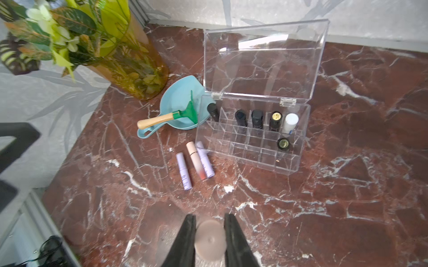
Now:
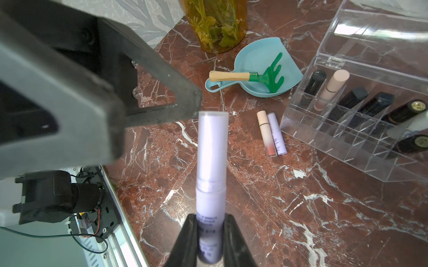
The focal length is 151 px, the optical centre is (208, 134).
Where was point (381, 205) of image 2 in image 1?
[290, 195]
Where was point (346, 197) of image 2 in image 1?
[265, 197]
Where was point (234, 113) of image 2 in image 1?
[170, 149]
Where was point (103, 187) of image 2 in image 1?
[65, 261]
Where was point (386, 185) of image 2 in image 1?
[290, 177]
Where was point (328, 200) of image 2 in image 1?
[254, 205]
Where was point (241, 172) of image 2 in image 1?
[185, 203]
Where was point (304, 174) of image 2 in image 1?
[232, 188]
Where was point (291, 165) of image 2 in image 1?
[221, 183]
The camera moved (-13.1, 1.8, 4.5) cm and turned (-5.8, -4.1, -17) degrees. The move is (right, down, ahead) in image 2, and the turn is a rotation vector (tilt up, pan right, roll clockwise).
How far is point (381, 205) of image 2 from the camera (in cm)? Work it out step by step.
Match in image 1: (290, 195)
Lens distortion: small, but non-square pixels can throw off triangulation
Depth by eye ≈ 23.4 cm
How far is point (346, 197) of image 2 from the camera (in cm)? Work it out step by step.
Match in image 1: (265, 197)
Lens distortion: small
Corrected for the turn = (265, 197) rotated by (5.8, 4.1, 17) degrees = (256, 196)
Parallax in x = 256 - 346 = -90 px
Pixels from centre = 256 - 208 = 48 px
Depth = (focal length · move right - pixels from centre · move ahead) / parallax = (151 · (-13.1) - 48 · 4.5) / (-90) = (-1978.1 - 216) / (-90) = -2194.1 / (-90) = 24.4 cm
